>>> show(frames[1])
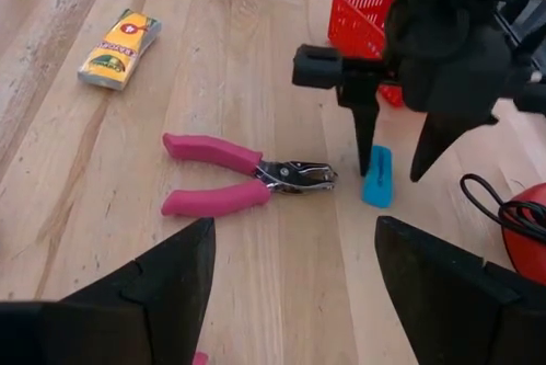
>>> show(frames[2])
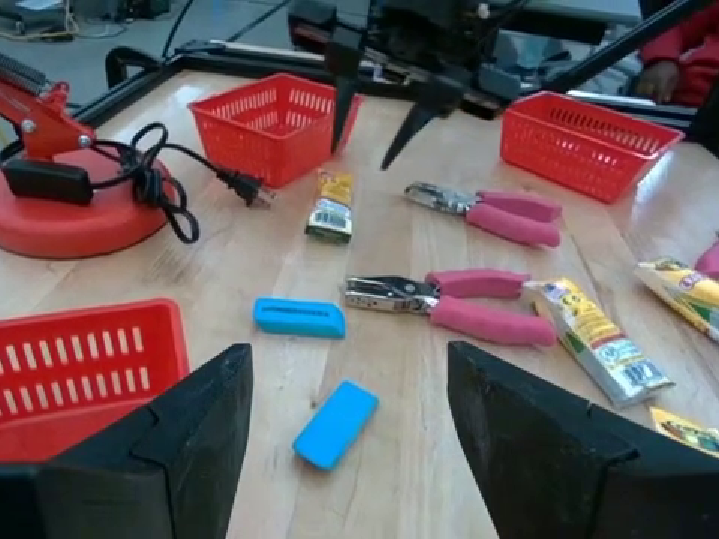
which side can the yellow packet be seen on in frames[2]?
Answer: Right.
